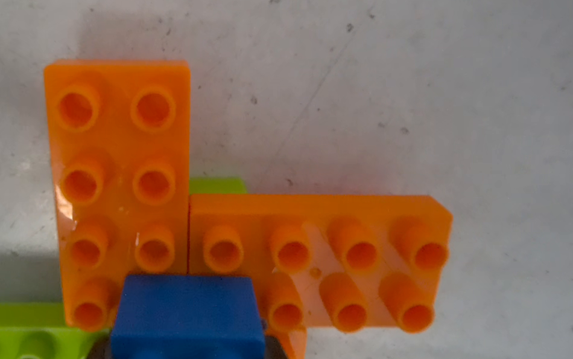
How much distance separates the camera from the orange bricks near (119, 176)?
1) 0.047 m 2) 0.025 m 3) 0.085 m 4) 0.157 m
3)
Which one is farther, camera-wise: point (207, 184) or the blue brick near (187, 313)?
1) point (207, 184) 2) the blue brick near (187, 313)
1)
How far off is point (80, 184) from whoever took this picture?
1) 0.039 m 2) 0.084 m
2)
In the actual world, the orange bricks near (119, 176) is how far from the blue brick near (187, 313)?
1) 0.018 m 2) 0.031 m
2)
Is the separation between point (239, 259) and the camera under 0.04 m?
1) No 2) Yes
1)
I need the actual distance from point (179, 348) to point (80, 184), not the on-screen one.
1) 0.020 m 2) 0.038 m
2)
